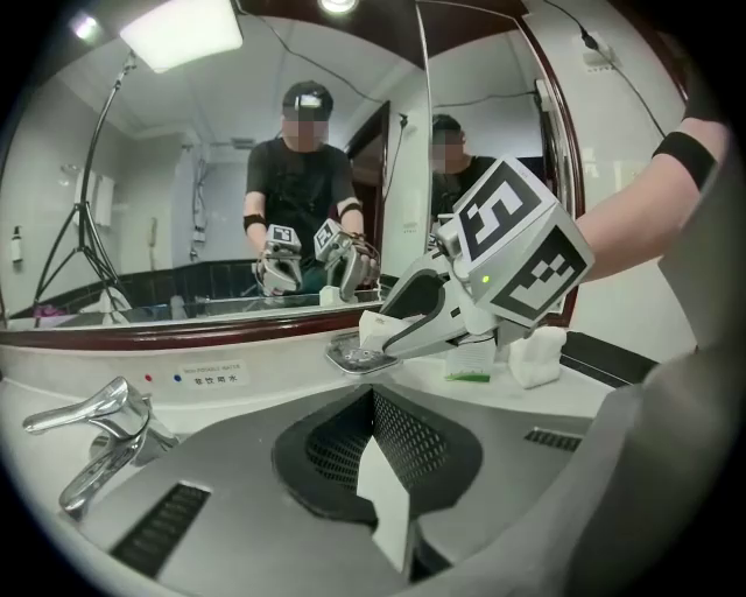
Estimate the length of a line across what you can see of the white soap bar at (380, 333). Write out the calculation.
Physical size: about 4.1 cm
Opposite edges: (376, 351), (386, 316)
Apparent size = sqrt((386 - 376)^2 + (351 - 316)^2) = 36 px
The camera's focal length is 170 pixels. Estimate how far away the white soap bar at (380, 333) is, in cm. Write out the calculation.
Distance from the camera = focal length * physical size / apparent size = 170 * 4.1 / 36 = 19.4 cm
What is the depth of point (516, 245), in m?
0.068
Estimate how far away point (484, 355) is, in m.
0.286
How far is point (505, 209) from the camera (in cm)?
7.4
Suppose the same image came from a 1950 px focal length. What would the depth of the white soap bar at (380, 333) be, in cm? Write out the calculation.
Distance from the camera = focal length * physical size / apparent size = 1950 * 4.1 / 36 = 222.1 cm
